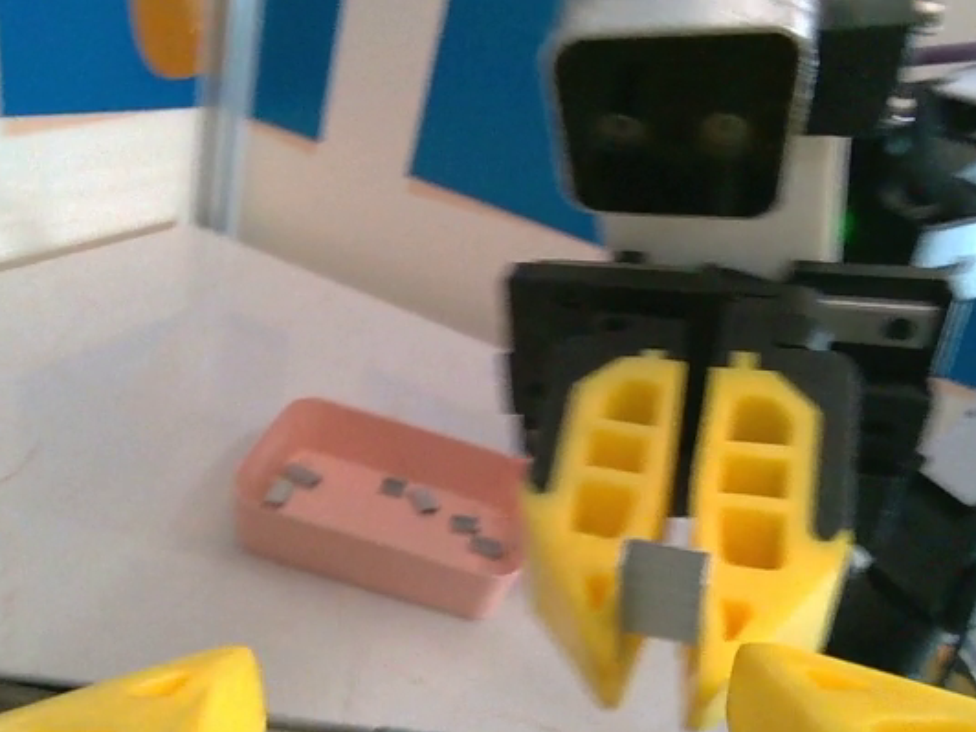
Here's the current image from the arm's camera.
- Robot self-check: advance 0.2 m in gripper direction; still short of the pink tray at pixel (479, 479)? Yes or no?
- Yes.
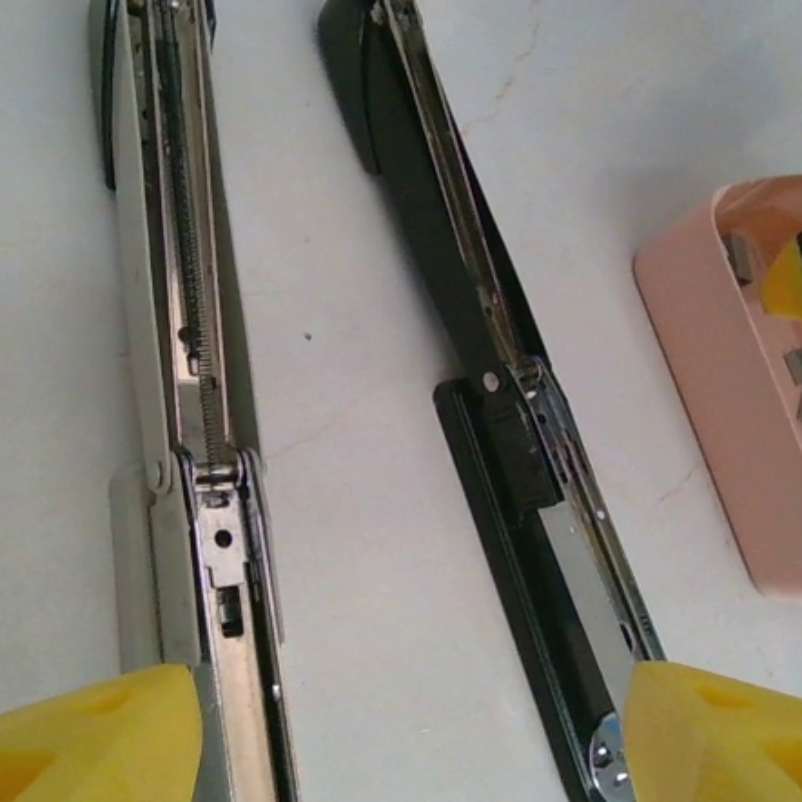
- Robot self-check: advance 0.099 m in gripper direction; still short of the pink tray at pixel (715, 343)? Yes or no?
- Yes.
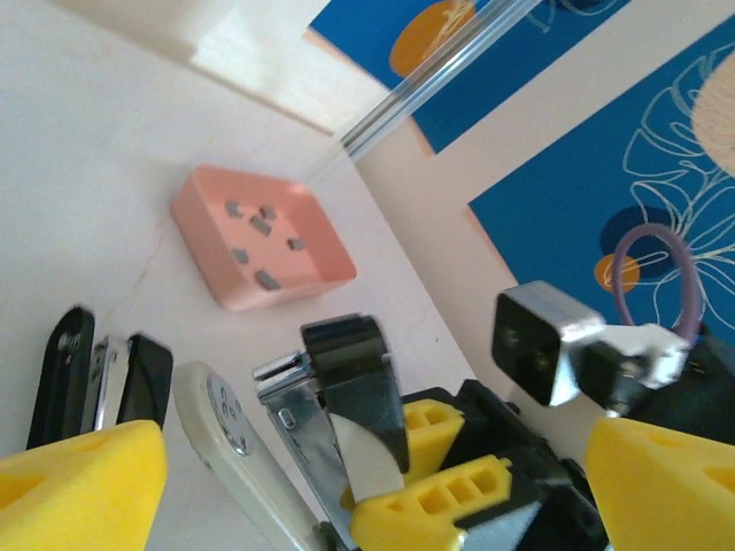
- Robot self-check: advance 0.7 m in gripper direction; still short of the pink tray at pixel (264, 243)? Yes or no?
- No.
